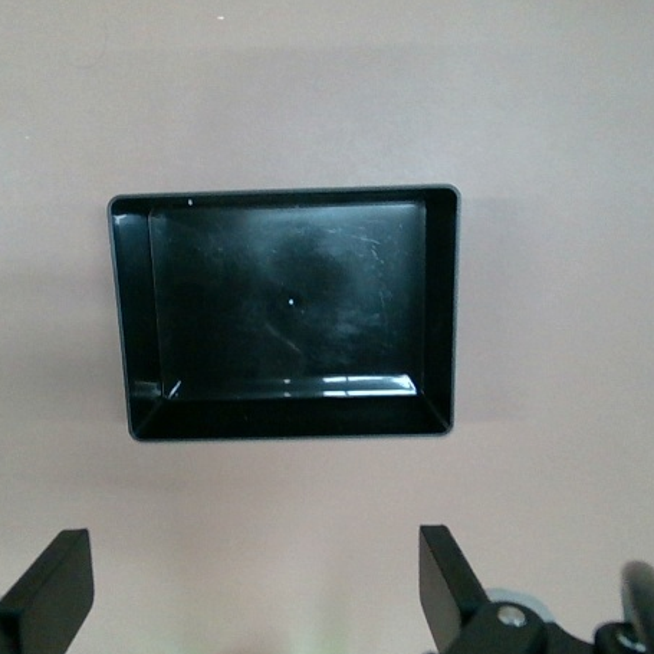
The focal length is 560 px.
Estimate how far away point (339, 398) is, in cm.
63.9
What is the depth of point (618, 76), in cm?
55.9
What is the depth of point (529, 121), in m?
0.572
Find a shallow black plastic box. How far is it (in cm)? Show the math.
Position in the image: (283, 312)
Edges: (120, 318), (453, 309)
Size in the image = sqrt((453 - 120)^2 + (318 - 309)^2) = 333 px
Actual size: about 33.8 cm
Depth = focal length * actual size / size in the image = 560 * 33.8 / 333 = 56.8 cm
